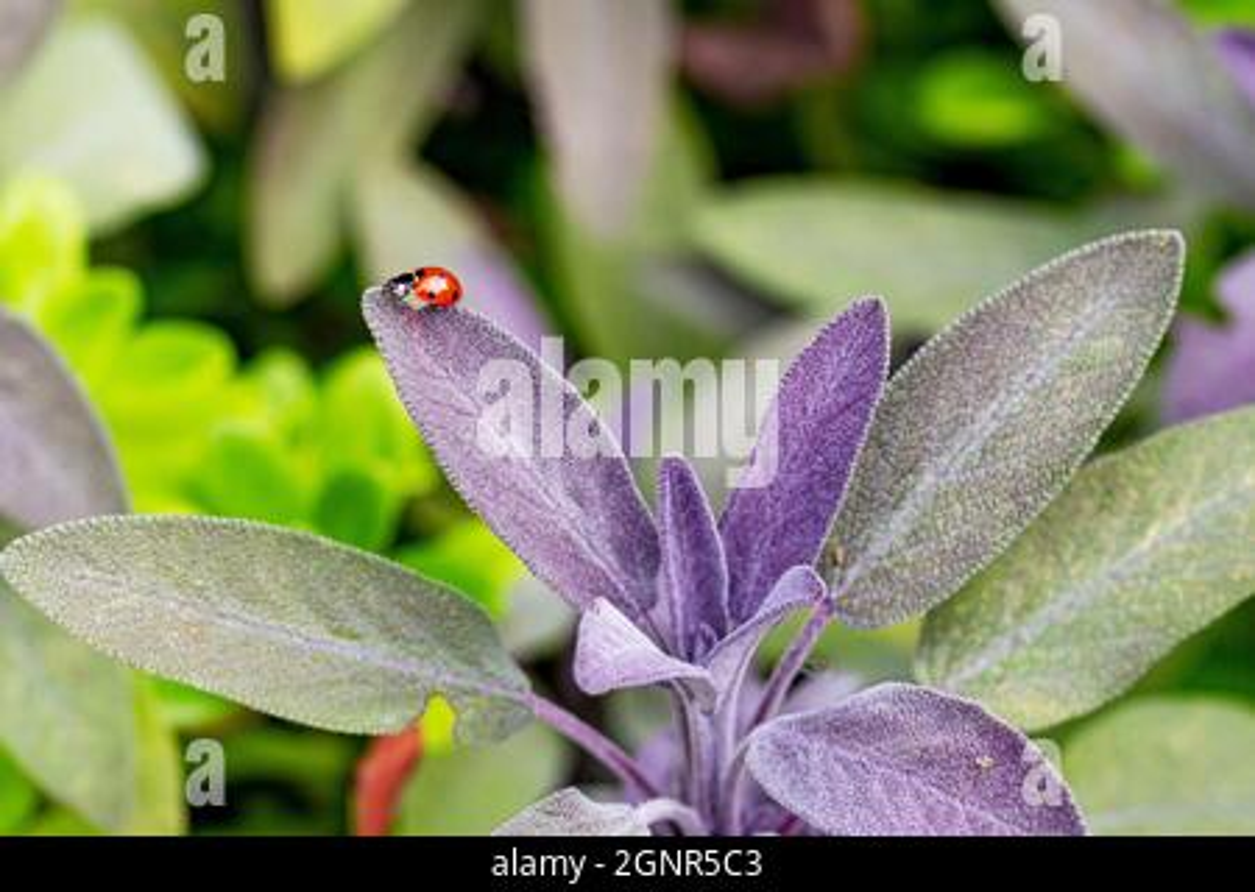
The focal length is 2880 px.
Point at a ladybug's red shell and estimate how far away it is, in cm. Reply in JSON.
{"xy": [425, 288], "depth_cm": 26.1}
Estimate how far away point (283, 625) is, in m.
0.266
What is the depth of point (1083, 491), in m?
0.287
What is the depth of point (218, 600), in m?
0.263
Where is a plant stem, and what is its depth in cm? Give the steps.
Position in the image: (592, 742)
Opposite edges: (528, 695), (656, 793)
Size in pixels = sqrt((656 - 528)^2 + (793 - 695)^2) = 161 px
Actual size: about 1.6 cm
Distance = focal length * actual size / size in pixels = 2880 * 1.6 / 161 = 28.6 cm
